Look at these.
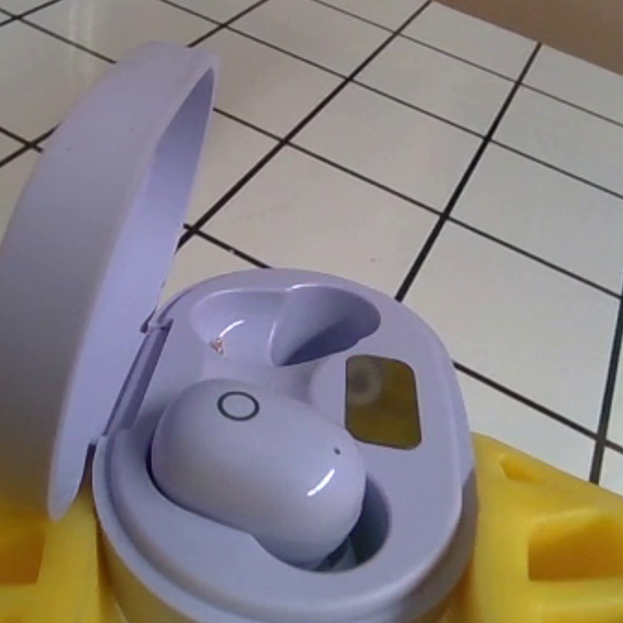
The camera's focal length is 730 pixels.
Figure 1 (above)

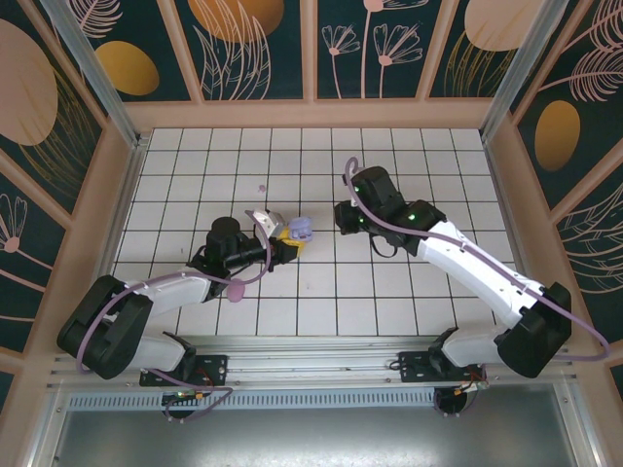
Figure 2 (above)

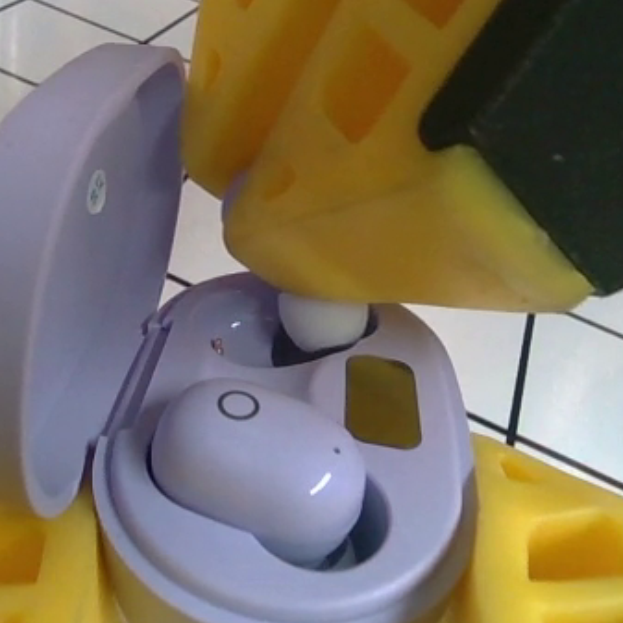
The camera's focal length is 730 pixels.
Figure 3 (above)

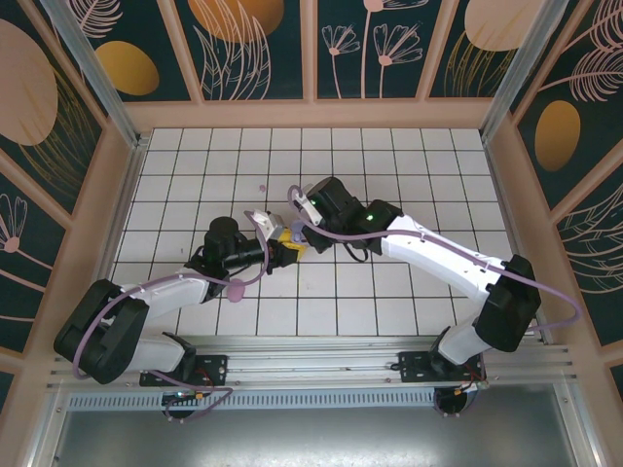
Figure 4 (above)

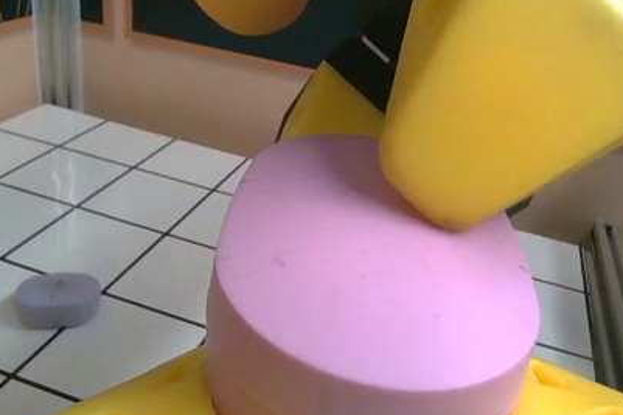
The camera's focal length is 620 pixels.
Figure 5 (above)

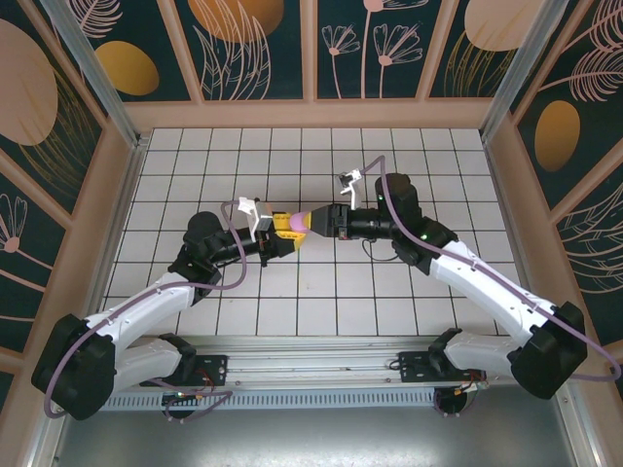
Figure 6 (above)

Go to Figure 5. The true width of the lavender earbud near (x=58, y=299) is 4.2 cm.
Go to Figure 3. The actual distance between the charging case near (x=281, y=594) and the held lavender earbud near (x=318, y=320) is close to 3.6 cm.
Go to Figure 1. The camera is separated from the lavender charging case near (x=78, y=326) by 5.5 cm.
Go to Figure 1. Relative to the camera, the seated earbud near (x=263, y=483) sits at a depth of 6.6 cm.
